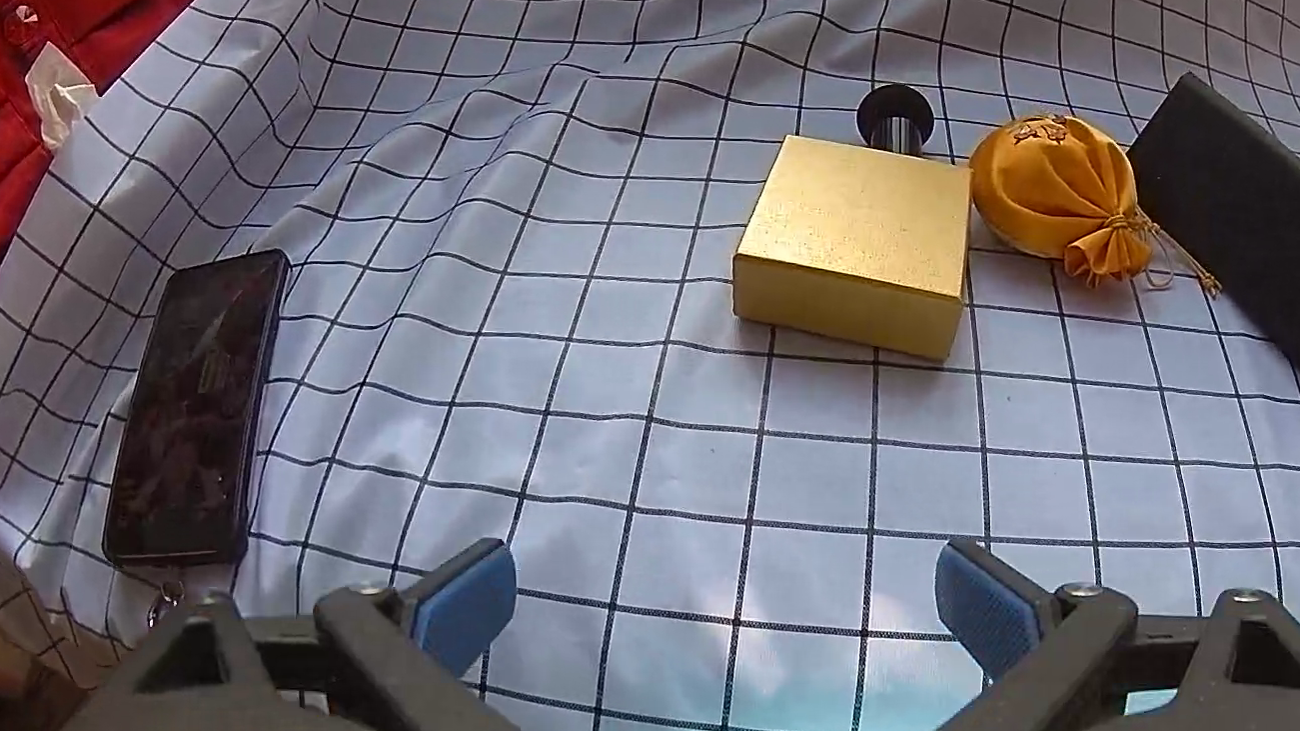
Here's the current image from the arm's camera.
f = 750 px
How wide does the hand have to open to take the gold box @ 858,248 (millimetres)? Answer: about 87 mm
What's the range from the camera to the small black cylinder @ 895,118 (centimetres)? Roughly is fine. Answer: about 35 cm
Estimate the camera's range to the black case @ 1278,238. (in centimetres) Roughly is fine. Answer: about 28 cm
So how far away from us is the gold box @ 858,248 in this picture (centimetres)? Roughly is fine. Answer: about 28 cm
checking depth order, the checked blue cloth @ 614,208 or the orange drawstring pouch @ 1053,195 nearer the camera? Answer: the orange drawstring pouch
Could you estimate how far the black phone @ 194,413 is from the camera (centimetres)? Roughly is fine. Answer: about 27 cm
